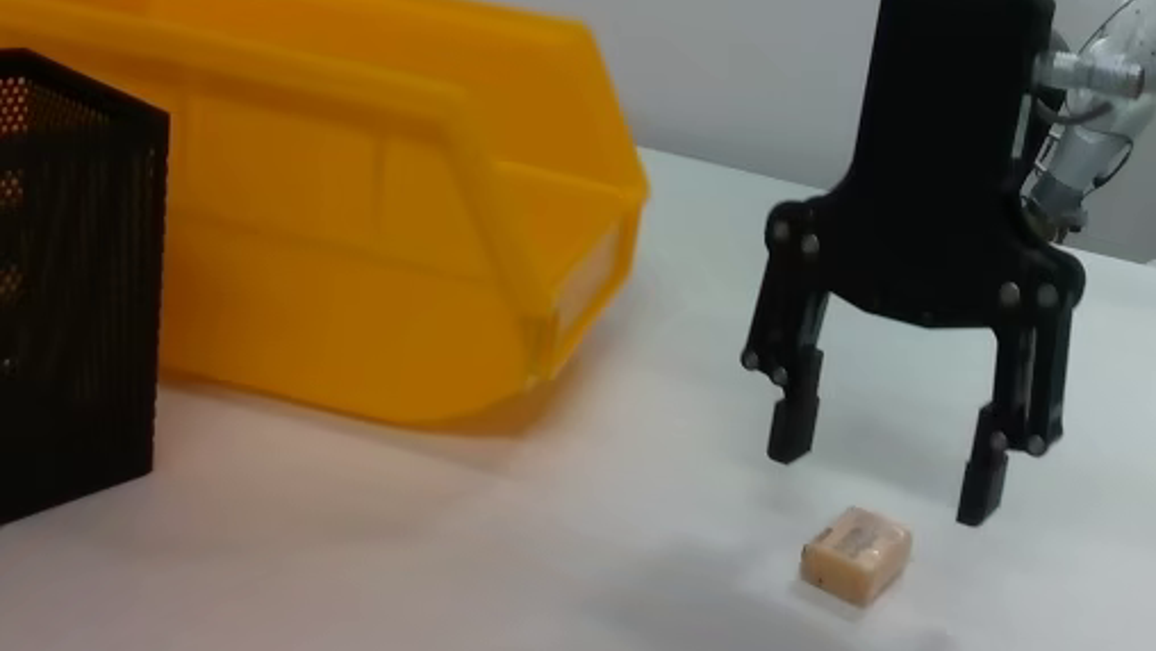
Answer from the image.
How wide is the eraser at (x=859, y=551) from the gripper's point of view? Roughly 2.7 cm
